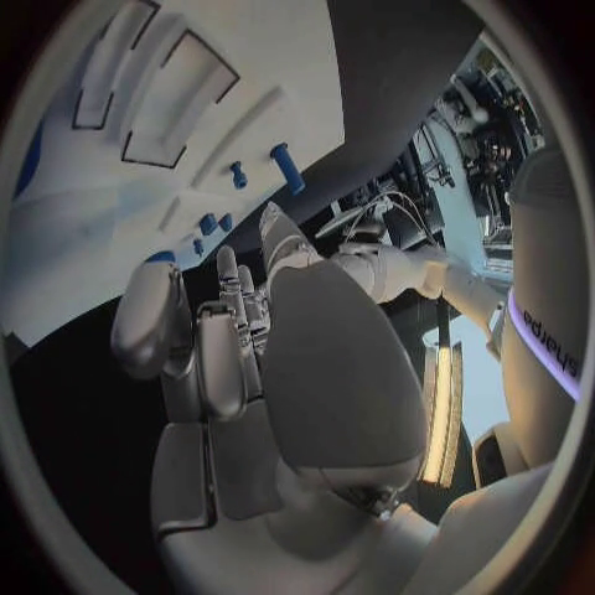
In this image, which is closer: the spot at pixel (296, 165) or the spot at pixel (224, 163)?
The spot at pixel (224, 163).
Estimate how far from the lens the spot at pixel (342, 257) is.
32.0 cm.
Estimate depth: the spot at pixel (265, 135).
12.8 cm.
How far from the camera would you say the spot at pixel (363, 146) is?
25.2 cm.
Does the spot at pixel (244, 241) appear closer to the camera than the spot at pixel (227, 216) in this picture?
No.
